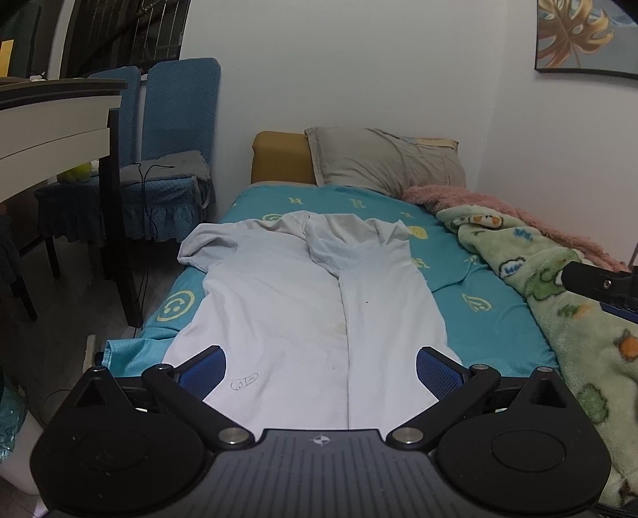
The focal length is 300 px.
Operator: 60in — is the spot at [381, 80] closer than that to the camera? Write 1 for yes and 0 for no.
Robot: 1
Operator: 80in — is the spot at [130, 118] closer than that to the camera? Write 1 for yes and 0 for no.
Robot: 1
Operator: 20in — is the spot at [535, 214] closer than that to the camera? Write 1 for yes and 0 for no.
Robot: 0
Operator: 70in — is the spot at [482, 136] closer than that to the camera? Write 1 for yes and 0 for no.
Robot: 1
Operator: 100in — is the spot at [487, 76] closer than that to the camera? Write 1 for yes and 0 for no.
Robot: 1
